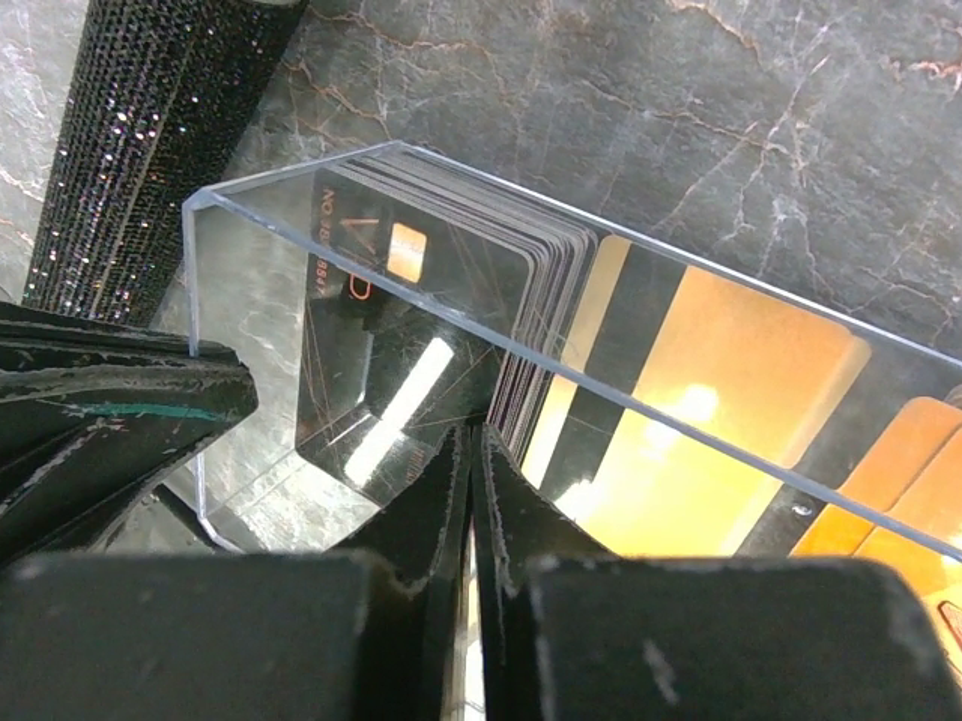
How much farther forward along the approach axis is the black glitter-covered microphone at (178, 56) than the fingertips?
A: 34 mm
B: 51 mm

B

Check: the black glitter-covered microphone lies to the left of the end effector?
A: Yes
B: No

A

